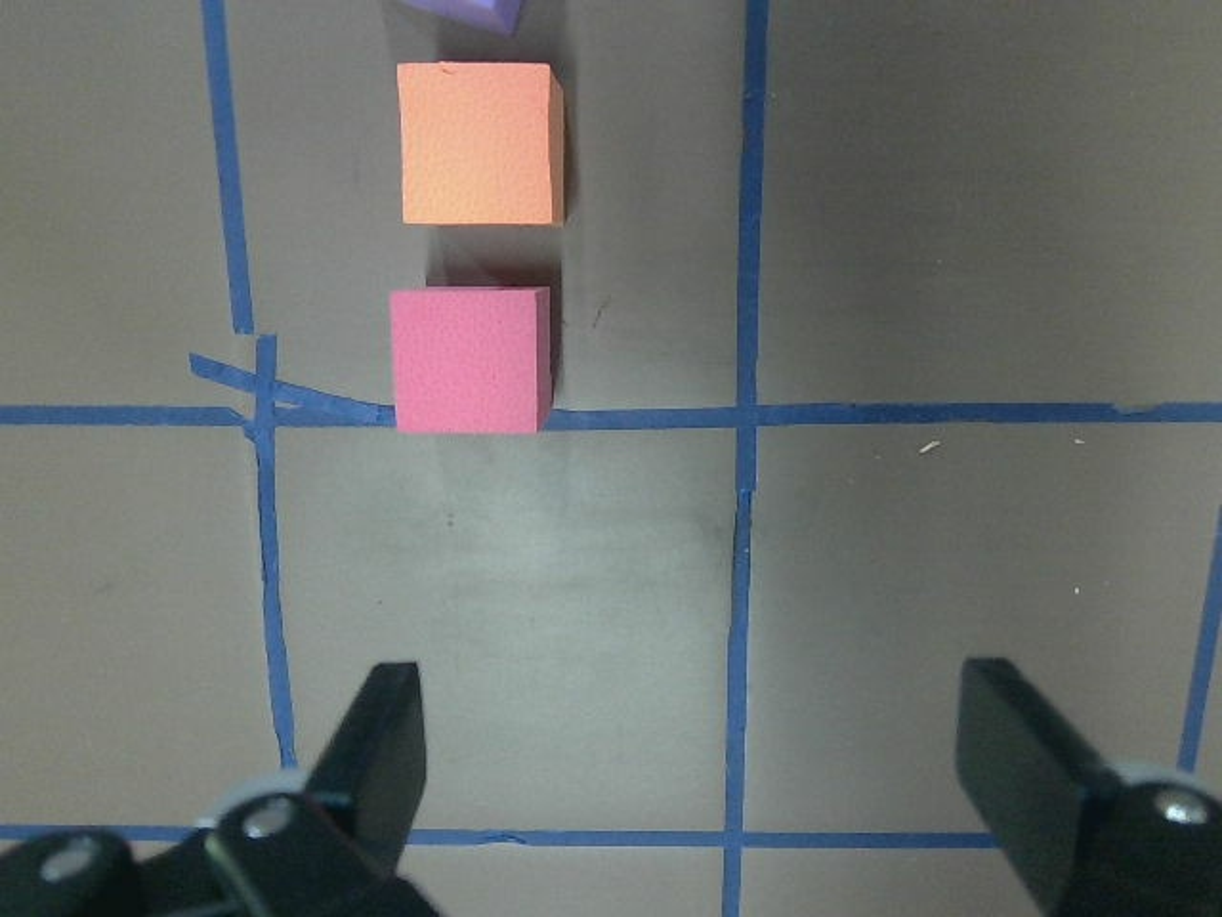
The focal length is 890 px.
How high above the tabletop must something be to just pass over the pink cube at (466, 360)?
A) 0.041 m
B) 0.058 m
B
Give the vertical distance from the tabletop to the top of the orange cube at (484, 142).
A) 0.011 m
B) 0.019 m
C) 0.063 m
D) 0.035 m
C
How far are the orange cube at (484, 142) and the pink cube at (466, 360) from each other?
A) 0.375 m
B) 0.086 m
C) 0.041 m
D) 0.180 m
B
